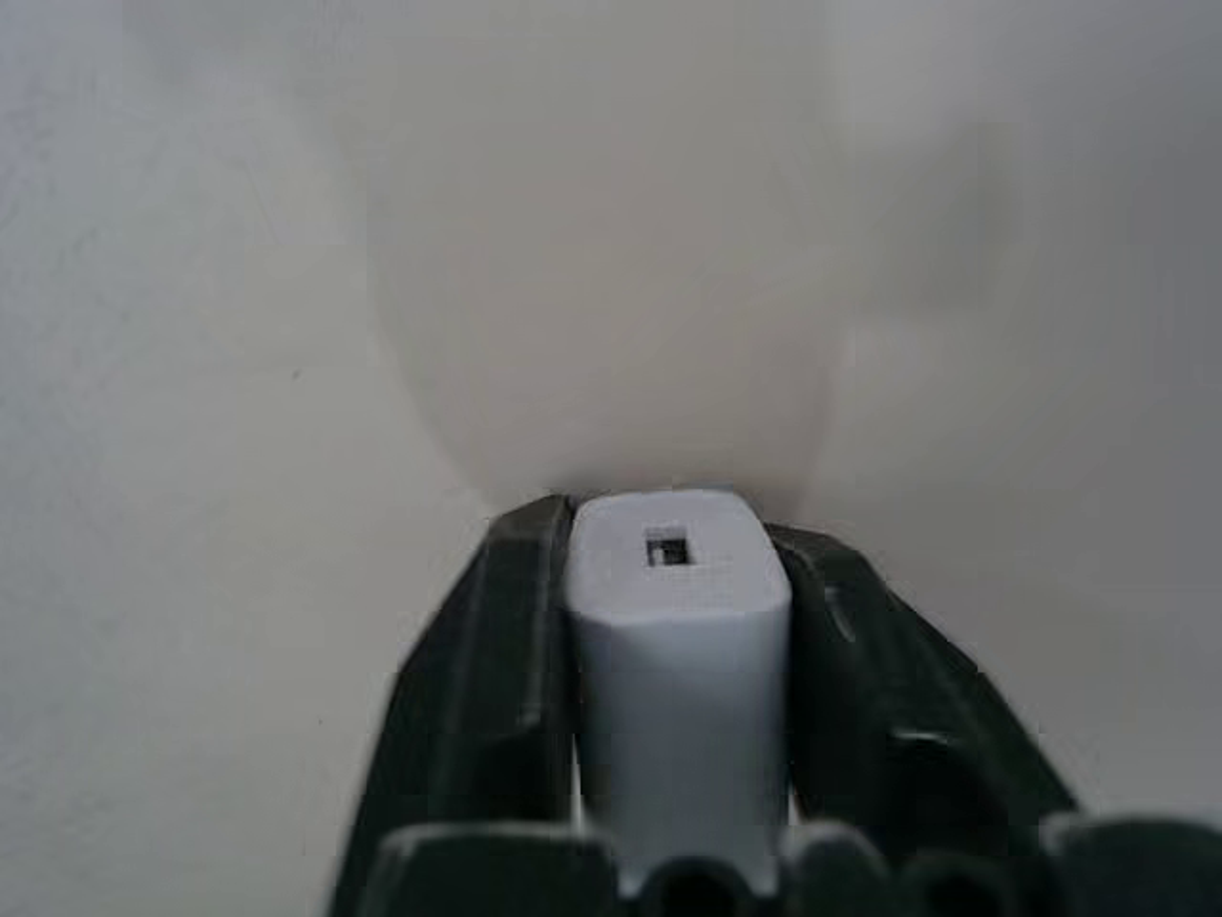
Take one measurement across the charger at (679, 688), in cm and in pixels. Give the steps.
True span ~ 2.1 cm
Opposite edges: (579, 688), (785, 688)
Apparent span = 785 - 579 = 206 px
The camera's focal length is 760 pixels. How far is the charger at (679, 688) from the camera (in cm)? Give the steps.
Distance from the camera = focal length * true span / apparent span = 760 * 2.1 / 206 = 7.7 cm
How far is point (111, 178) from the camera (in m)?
0.091
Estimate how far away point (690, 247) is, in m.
0.093
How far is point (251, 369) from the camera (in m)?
0.098
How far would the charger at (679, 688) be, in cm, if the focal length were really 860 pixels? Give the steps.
Distance from the camera = focal length * true span / apparent span = 860 * 2.1 / 206 = 8.8 cm
